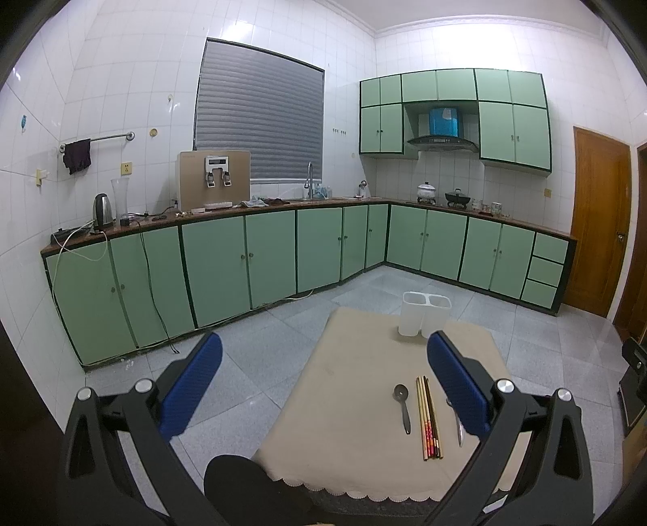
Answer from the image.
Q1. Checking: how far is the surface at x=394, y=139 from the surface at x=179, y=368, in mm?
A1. About 3127 mm.

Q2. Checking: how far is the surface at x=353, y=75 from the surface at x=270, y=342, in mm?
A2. About 3309 mm.

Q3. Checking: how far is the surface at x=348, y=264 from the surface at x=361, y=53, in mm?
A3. About 3057 mm.

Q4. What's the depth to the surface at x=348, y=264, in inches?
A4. About 96.7 in.

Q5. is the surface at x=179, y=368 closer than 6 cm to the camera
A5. No.

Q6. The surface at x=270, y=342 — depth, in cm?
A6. About 152.4 cm.

